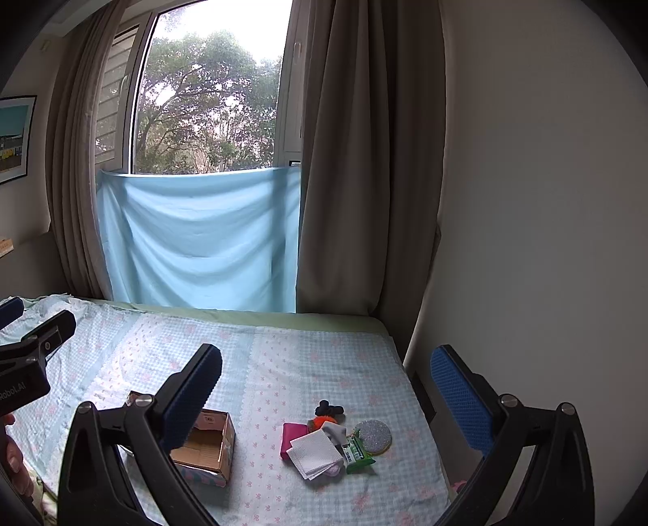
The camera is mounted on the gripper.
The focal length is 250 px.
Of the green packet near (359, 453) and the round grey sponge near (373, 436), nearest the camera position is the green packet.
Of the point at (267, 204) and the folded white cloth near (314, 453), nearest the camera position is the folded white cloth near (314, 453).
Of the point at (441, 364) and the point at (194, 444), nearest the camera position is the point at (441, 364).
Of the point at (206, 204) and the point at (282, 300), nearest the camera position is the point at (206, 204).
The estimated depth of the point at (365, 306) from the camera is 1081 mm.
